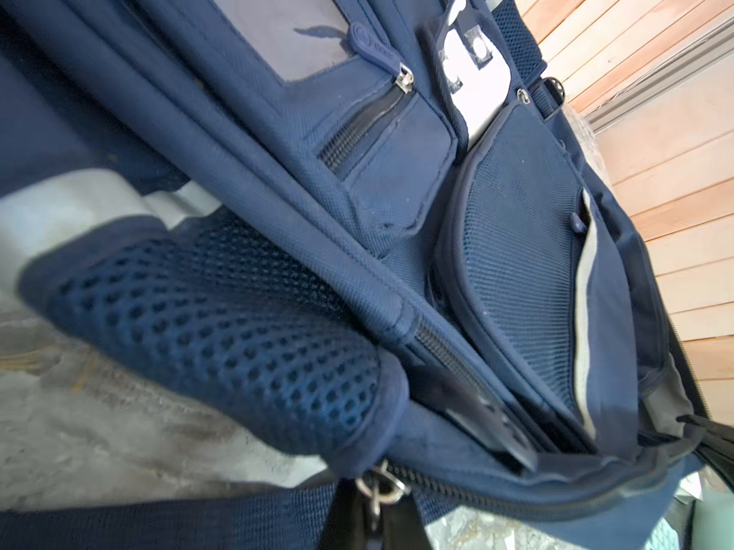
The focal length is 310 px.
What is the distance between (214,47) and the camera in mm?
82

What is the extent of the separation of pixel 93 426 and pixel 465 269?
0.136 m

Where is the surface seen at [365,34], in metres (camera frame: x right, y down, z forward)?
(-0.001, -0.102, 0.143)

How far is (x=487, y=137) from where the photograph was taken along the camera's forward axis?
192mm

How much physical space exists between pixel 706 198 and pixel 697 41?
25.5 cm

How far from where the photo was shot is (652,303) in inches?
10.08

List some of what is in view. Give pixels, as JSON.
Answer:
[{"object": "mesh-padded shoulder strap", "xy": [225, 323]}]

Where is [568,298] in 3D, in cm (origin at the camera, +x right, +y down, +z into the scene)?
(12.0, 1.4, 18.1)

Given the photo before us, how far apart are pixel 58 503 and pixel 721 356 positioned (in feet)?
2.749

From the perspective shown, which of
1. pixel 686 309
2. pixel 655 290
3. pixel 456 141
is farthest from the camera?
pixel 686 309

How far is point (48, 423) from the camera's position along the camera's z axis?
0.091 metres

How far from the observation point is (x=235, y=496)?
0.365 feet

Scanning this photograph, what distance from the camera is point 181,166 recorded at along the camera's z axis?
0.077 meters

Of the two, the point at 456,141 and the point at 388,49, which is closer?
the point at 388,49

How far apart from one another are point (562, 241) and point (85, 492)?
0.260m

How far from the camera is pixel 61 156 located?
0.063 meters

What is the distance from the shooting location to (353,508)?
0.217 ft

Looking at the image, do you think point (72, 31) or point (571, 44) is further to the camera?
point (571, 44)
